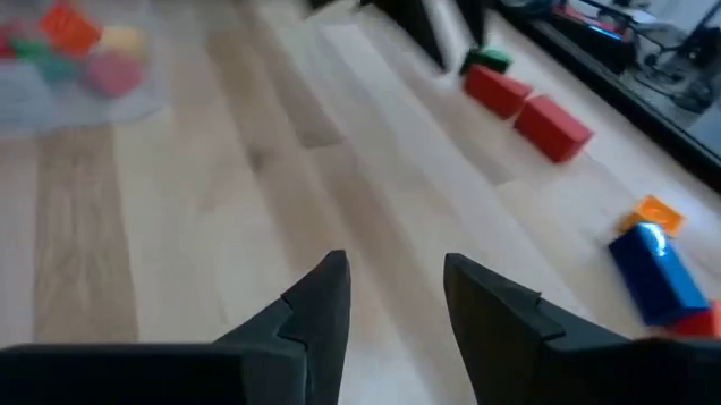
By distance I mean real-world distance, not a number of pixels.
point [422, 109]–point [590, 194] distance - 17cm.
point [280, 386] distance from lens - 5cm.
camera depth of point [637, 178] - 34cm.
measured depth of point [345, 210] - 27cm.
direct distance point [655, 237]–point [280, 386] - 30cm.
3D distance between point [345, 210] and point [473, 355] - 19cm.
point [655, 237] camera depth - 25cm.
